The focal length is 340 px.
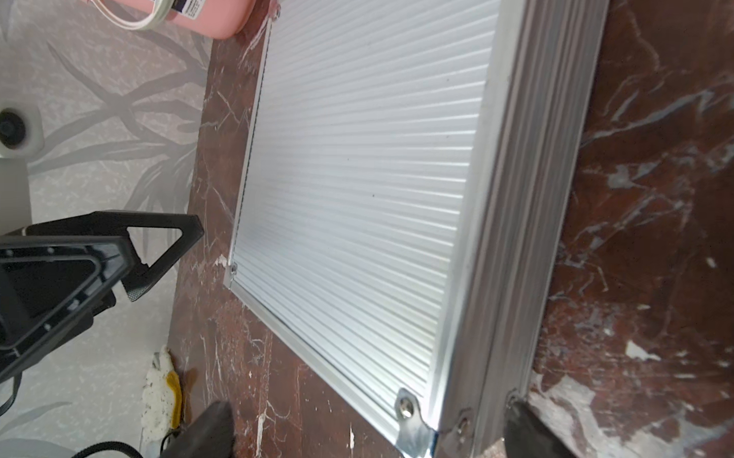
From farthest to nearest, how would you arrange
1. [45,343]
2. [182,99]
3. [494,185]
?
[182,99], [45,343], [494,185]

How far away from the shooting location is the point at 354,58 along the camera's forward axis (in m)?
0.167

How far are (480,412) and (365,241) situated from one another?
0.073m

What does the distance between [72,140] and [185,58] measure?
24.0 cm

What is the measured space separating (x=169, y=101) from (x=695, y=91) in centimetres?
75.1

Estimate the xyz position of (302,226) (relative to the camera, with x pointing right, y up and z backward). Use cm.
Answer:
(-3.5, 0.2, -18.7)

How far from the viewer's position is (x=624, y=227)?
0.131m

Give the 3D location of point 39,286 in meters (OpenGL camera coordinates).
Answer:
(-0.162, -0.026, -0.167)

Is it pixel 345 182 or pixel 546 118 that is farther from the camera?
pixel 345 182

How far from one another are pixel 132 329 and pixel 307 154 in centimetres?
67.3

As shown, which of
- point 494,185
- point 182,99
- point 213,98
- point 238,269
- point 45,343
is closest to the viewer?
point 494,185

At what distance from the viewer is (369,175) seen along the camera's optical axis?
0.491ft

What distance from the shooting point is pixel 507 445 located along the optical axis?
95 millimetres

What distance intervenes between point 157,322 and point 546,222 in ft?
2.514

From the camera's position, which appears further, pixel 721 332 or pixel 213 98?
pixel 213 98

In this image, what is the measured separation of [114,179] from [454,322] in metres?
0.711

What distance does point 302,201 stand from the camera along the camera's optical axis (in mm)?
190

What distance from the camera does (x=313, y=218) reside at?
179 mm

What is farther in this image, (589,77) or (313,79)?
(313,79)

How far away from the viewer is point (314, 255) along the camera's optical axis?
0.176 metres

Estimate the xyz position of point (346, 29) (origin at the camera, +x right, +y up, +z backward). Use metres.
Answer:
(-0.011, 0.097, -0.176)

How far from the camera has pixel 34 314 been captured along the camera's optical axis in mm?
166

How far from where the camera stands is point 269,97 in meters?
0.243
